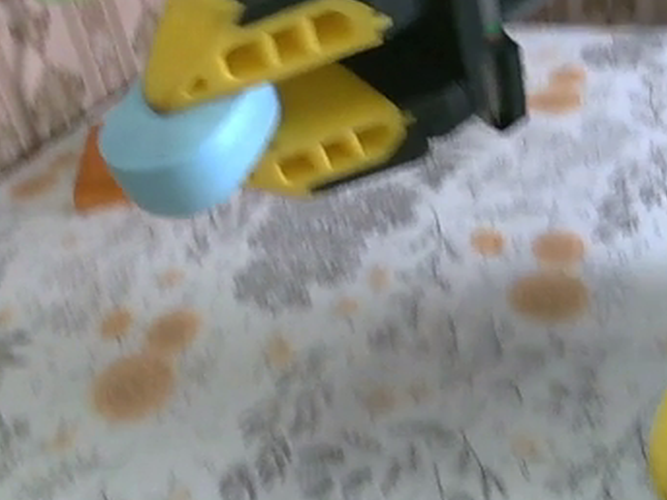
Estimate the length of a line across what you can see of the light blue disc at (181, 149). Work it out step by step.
True size ≈ 4.5 cm
Endpoints: (99, 147), (264, 152)
Size in the image = sqrt((264 - 99)^2 + (152 - 147)^2) = 165 px
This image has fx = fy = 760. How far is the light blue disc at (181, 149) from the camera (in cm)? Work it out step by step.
Depth = focal length * true size / size in the image = 760 * 4.5 / 165 = 20.7 cm
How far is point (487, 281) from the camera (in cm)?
40.8
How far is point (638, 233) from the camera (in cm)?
41.6
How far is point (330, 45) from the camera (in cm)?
19.5
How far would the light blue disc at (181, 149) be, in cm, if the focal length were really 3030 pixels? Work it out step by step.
Depth = focal length * true size / size in the image = 3030 * 4.5 / 165 = 82.6 cm
